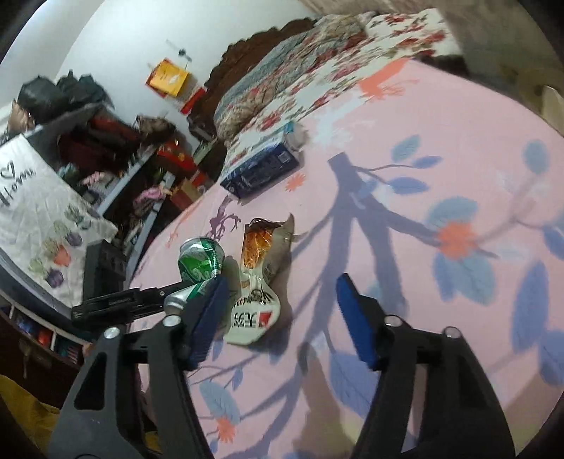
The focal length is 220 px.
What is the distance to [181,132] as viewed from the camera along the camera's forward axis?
211.1 centimetres

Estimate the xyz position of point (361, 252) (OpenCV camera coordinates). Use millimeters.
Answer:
(58, 19, 152)

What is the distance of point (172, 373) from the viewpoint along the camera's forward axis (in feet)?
0.158

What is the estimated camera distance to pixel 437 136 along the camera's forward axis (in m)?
0.154

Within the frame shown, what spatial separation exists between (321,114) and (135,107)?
2520mm

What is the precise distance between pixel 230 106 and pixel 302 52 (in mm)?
709

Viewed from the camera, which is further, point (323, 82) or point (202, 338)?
point (323, 82)

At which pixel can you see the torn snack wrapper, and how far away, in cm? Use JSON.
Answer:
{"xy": [258, 278], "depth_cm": 18.3}

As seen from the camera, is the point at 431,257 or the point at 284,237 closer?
the point at 431,257

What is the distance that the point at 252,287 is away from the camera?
0.183 metres

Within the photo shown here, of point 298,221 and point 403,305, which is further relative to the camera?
point 298,221

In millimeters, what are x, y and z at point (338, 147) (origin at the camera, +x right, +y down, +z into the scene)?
(73, -102, 260)

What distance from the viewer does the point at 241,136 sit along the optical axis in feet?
3.765

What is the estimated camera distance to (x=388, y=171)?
0.580 ft

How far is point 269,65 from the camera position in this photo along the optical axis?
5.120 feet

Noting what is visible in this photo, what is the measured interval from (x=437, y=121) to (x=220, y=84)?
7.581ft

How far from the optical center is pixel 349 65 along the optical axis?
2.349 feet

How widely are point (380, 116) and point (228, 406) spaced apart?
0.365 metres
